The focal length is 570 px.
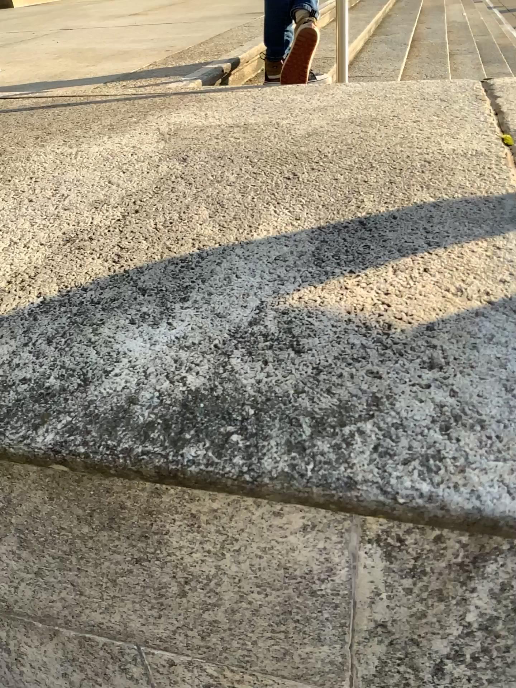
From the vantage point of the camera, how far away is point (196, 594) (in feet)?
2.48

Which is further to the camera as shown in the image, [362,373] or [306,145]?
[306,145]

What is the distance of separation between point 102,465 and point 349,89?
1.34 meters

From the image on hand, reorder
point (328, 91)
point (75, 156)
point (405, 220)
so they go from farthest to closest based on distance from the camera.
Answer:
point (328, 91)
point (75, 156)
point (405, 220)

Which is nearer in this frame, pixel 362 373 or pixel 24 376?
pixel 362 373

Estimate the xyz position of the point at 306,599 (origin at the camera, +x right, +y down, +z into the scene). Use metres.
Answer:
(0.06, 0.32, 0.70)

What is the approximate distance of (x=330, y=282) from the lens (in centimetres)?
62

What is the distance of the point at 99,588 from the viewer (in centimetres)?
82

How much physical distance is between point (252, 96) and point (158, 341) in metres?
1.13

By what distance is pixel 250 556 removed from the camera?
2.22 feet

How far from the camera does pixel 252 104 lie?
1.41 metres

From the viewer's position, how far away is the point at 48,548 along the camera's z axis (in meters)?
0.80

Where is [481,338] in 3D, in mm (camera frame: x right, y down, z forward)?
(206, 2, 524)

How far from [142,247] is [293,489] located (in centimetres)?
43

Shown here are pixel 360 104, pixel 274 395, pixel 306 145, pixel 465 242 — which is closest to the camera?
pixel 274 395

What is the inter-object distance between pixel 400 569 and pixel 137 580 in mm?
365

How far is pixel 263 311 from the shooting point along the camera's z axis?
0.59 meters

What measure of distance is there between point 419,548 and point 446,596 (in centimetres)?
8

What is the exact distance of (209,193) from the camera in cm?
86

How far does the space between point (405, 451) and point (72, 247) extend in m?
0.53

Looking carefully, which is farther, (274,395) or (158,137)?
(158,137)

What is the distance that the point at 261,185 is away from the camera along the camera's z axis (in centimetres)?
87

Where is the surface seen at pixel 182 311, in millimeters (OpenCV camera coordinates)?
(-79, -26, 605)
